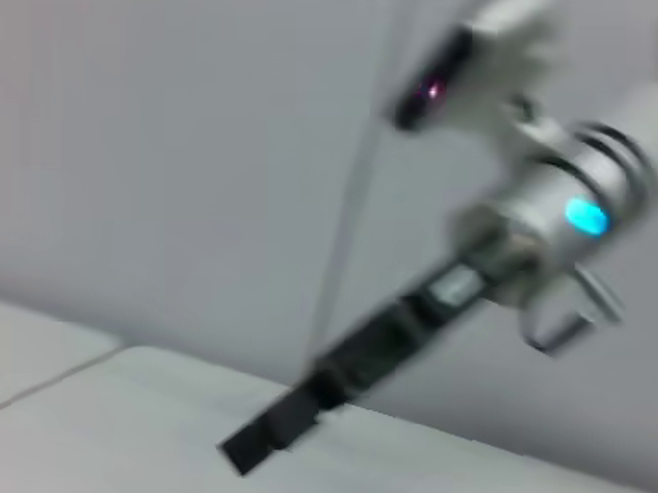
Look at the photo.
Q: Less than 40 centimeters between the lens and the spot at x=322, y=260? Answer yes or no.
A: no
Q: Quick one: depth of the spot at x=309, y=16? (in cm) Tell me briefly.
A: Looks like 83 centimeters.
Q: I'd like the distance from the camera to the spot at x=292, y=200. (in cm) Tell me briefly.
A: Looks like 85 centimeters.
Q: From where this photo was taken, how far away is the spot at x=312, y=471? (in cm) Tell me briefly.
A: That's 68 centimeters.
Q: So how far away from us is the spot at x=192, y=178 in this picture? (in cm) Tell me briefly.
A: The depth is 87 centimeters.
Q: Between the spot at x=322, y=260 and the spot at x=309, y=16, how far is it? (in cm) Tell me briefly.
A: Somewhere around 21 centimeters.
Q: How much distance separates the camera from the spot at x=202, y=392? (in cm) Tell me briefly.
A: Close to 79 centimeters.
